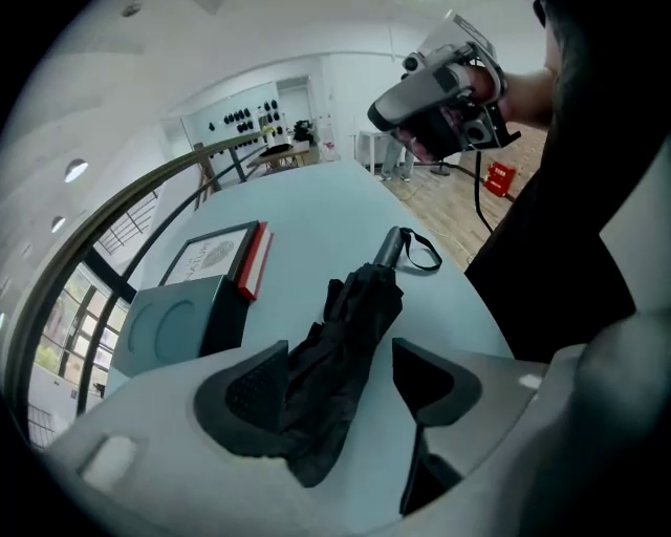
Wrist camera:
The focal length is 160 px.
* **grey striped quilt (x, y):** not in the image
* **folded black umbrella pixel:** column 362, row 305
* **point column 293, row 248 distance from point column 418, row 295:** 24.1 cm
